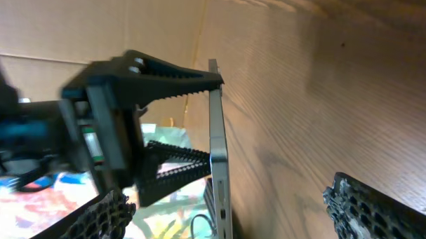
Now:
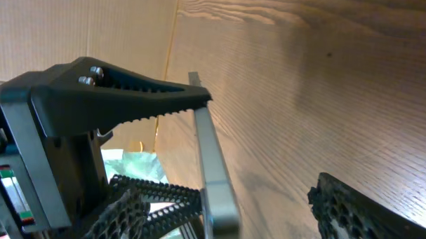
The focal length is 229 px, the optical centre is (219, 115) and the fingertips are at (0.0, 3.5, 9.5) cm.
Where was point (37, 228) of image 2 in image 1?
[103, 168]
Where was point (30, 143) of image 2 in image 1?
[102, 111]
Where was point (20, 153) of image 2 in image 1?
[96, 118]
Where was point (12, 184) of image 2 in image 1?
[93, 137]
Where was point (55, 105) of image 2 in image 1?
[118, 87]
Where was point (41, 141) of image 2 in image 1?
[109, 111]
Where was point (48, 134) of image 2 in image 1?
[113, 106]
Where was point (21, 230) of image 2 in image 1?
[94, 168]
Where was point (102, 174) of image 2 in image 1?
[141, 138]
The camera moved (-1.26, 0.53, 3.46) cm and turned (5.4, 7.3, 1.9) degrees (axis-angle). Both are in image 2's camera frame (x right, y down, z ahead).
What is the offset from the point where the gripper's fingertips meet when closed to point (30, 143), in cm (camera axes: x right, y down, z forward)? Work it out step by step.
Same point in image 1: (102, 111)
Lens distortion: small
Without the rotation = (102, 111) rotated by (-5.4, -7.3, -1.9) degrees = (62, 138)
Parallax in x = 62 - 30 = 32 px
Pixels from centre = 62 - 219 = -157 px
Depth = (focal length * move right - pixels from centre * move ahead) / parallax = (229 * (-1.26) - (-157) * 3.46) / 32 = (-288.54 - (-543.22)) / 32 = 254.68 / 32 = 8.0 cm
Right of the camera ≈ -6.8 cm
Down from the camera ≈ 1.0 cm
Offset = (right, down, depth) - fingertips = (-6.8, 1.0, 8.0) - (0.0, 3.5, 9.5) = (-6.8, -2.5, -1.5) cm
Would closing now pinch that exact spot? no
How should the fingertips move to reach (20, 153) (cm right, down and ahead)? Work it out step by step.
Same point in image 1: (96, 118)
Lens distortion: small
Without the rotation = (96, 118) rotated by (-5.4, -7.3, -1.9) degrees = (55, 146)
Parallax in x = 55 - 20 = 35 px
Pixels from centre = 55 - 219 = -164 px
Depth = (focal length * move right - pixels from centre * move ahead) / parallax = (229 * (-1.26) - (-164) * 3.46) / 35 = (-288.54 - (-567.44)) / 35 = 278.9 / 35 = 8.0 cm
Right of the camera = (x - centre x) * depth / focal length = (20 - 219) * 8.0 / 229 = -7.0 cm
Down from the camera = (y - centre y) * depth / focal length = (153 - 115) * 8.0 / 229 = 1.3 cm
Offset = (right, down, depth) - fingertips = (-7.0, 1.3, 8.0) - (0.0, 3.5, 9.5) = (-7.0, -2.2, -1.5) cm
Would closing now pinch that exact spot? no
